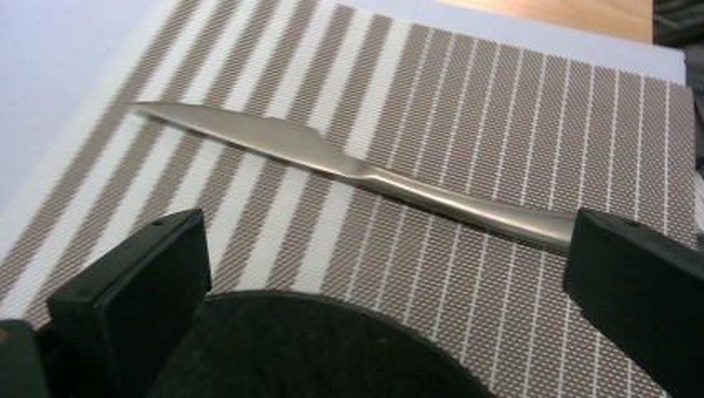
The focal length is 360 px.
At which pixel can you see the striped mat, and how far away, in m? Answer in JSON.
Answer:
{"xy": [498, 125], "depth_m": 0.181}

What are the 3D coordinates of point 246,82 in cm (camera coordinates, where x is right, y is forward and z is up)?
(-5.6, 19.2, 6.2)

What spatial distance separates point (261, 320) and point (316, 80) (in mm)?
125

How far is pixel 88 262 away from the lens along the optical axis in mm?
156

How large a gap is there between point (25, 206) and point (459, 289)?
0.656 ft

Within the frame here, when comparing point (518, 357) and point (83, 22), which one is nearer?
point (518, 357)

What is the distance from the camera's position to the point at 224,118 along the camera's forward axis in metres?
0.181

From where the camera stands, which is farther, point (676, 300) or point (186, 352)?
point (186, 352)

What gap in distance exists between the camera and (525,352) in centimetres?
14.3

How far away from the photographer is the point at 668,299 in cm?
6.5

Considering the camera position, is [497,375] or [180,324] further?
[497,375]

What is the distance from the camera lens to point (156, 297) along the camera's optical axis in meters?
0.070

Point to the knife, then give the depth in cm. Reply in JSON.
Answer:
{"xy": [349, 169], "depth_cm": 17.0}

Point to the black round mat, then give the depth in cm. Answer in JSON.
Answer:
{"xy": [316, 349], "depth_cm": 12.6}

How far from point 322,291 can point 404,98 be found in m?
0.105

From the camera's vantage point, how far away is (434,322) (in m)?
0.147

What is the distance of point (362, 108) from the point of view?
185mm

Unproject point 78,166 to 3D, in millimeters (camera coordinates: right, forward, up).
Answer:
(-132, 174, 15)

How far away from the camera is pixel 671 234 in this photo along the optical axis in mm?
160

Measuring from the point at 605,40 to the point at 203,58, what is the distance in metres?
0.226
